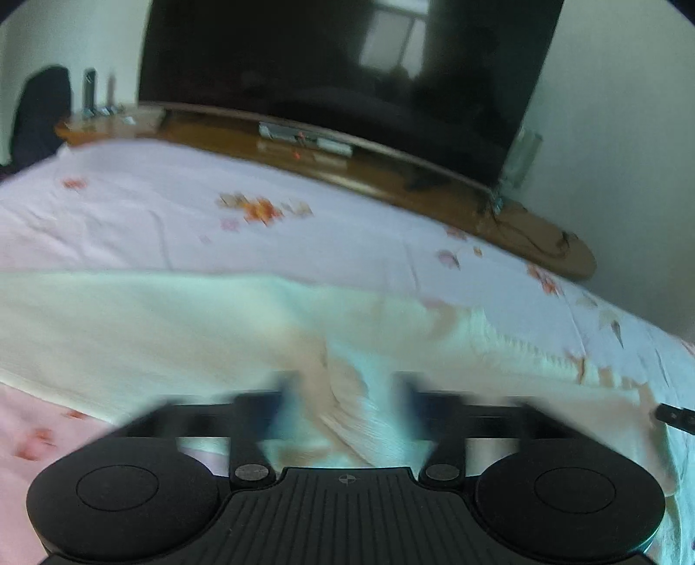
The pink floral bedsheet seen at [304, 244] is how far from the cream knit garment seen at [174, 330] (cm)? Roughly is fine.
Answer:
13 centimeters
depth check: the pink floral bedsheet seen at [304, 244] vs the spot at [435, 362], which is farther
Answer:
The pink floral bedsheet seen at [304, 244]
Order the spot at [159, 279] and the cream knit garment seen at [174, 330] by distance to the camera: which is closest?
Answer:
The cream knit garment seen at [174, 330]
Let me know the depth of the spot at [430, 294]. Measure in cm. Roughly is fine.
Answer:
25 centimeters
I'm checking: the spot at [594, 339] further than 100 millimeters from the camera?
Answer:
Yep
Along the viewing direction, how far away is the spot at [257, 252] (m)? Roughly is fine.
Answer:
0.24 meters
